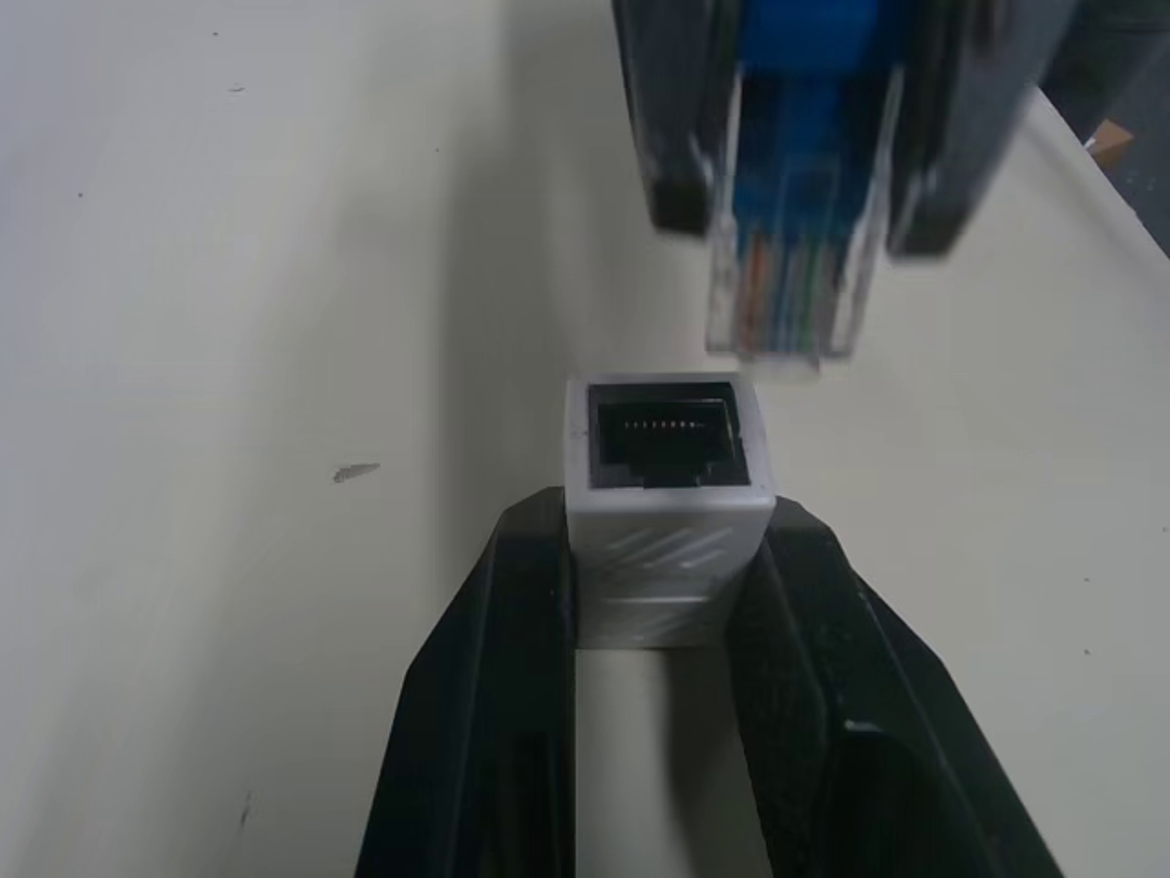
Is the white coupler at pixel (666, 502)'s width under 10 mm?
(A) Yes
(B) No
Answer: B
Say the depth of the white coupler at pixel (666, 502).
(A) 35 mm
(B) 70 mm
(C) 142 mm
(D) 289 mm
Answer: B
